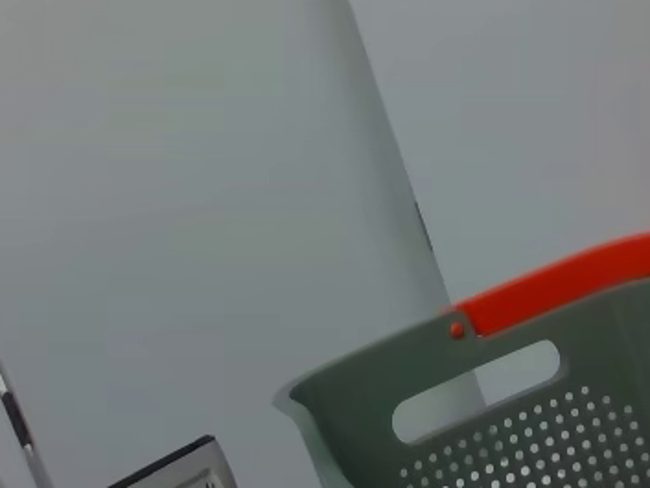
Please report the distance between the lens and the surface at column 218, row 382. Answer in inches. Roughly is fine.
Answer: 34 in
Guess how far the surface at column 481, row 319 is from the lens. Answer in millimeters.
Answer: 659 mm
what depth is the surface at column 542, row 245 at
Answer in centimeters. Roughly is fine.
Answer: 80 cm
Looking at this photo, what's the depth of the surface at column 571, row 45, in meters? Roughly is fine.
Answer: 0.70 m
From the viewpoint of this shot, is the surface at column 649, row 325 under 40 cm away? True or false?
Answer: False
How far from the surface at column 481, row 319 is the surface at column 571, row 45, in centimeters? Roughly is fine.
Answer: 18 cm
